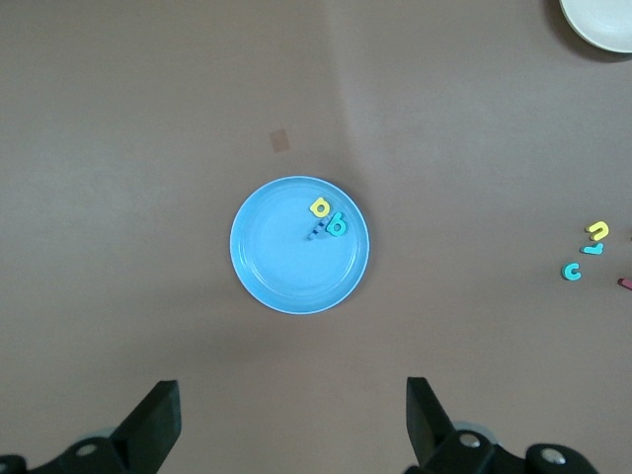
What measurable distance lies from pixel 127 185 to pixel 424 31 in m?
0.479

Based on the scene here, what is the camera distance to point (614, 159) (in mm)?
534

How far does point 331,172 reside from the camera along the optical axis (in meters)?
0.552

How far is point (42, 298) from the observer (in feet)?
1.945

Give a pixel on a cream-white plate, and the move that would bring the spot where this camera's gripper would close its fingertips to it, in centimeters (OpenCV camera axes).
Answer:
(601, 26), offset (39.1, -35.2, 34.8)

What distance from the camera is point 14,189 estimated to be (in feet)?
1.887

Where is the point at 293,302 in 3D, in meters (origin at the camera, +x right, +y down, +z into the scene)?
(-0.037, 0.090, 0.565)

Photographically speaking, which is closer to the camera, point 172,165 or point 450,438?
point 450,438

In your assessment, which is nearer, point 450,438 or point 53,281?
point 450,438

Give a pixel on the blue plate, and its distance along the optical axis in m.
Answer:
(286, 272), 0.567 m

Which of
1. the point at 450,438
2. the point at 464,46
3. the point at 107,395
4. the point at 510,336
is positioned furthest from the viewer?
the point at 107,395

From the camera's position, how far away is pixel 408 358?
22.79 inches

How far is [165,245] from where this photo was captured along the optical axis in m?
0.575

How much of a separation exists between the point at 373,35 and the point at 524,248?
372mm

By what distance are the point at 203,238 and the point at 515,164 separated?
465mm

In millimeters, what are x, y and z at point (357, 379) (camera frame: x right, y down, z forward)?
(60, 212, 586)

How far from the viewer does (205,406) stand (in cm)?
60.1

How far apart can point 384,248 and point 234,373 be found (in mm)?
302

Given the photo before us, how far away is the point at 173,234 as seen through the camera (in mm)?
572
